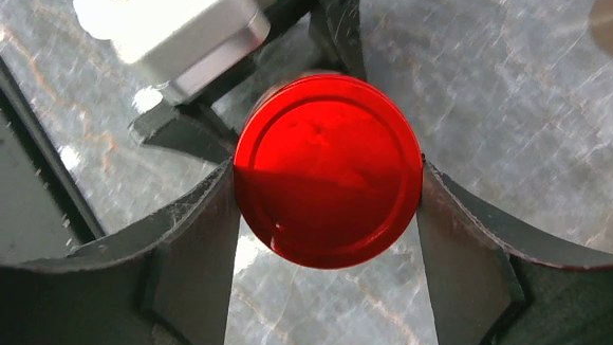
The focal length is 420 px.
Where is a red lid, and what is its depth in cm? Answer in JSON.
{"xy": [330, 161], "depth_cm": 13.7}
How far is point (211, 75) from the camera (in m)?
0.13
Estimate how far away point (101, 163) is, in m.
0.30
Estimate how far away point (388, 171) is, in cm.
13.8
